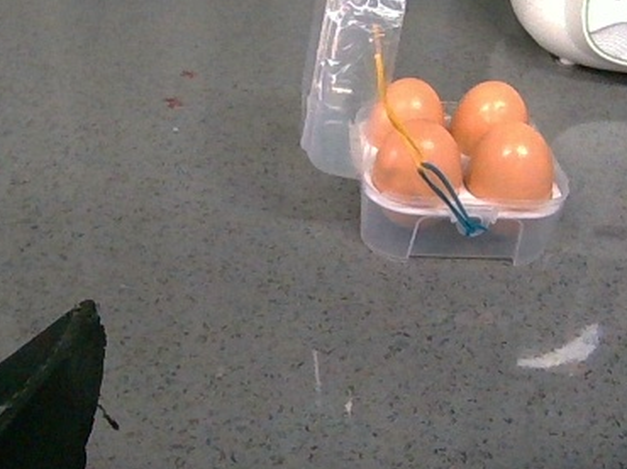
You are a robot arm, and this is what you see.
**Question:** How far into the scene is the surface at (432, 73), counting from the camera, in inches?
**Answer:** 20.4 inches

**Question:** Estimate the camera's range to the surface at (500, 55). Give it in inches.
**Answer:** 22.0 inches

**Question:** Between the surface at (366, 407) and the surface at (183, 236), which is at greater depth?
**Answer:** the surface at (183, 236)

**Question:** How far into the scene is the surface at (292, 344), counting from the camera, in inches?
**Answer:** 11.2 inches

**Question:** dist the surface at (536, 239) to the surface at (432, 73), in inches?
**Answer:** 9.1 inches

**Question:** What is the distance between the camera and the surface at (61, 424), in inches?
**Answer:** 3.5 inches

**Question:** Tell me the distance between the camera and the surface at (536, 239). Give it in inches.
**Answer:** 12.9 inches

